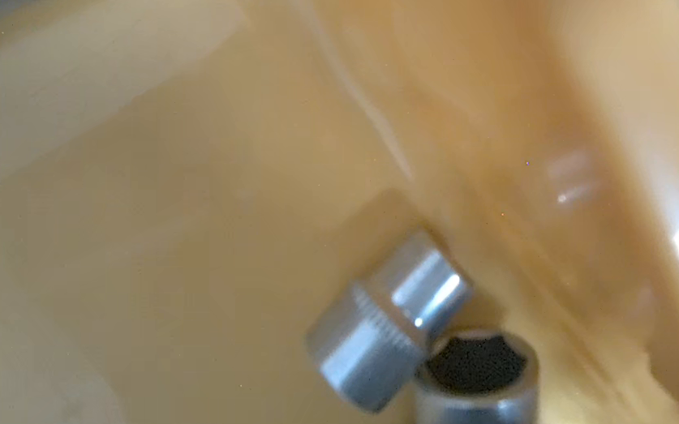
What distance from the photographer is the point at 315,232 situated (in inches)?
3.58

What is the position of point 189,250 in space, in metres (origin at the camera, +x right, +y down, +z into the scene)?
(-0.021, 0.005, 0.093)

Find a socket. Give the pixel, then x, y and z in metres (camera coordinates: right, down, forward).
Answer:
(475, 404), at (0.019, 0.025, 0.077)

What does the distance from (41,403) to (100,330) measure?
0.56 inches

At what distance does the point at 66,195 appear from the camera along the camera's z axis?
0.299 feet

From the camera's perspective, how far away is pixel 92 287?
96mm

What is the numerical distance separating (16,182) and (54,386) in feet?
0.101

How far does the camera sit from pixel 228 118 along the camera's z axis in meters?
0.086

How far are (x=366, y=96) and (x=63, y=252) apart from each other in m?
0.049

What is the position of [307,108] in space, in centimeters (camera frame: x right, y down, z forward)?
(-0.4, -1.5, 8.4)

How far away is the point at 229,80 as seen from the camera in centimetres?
8.4

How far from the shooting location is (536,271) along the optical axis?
90 mm

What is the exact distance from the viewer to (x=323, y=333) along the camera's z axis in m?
0.092

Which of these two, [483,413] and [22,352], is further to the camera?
[22,352]

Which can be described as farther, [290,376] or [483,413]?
[290,376]

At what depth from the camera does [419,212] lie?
88 millimetres

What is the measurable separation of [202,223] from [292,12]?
33mm
